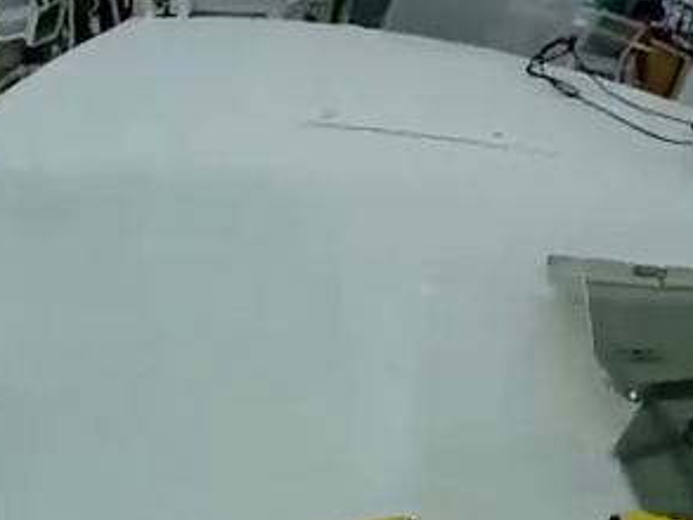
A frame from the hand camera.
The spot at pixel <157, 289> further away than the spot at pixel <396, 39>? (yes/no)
no
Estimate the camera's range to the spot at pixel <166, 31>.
About 846mm from the camera.
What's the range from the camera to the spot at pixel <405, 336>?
264mm.
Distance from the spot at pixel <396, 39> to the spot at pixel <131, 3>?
About 3288mm, straight-line.
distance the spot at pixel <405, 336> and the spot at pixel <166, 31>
The distance is about 848mm.
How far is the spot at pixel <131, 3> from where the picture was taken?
The depth is 3224mm.
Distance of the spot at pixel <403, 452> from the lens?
Looks like 205mm.
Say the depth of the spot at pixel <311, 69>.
672mm from the camera.
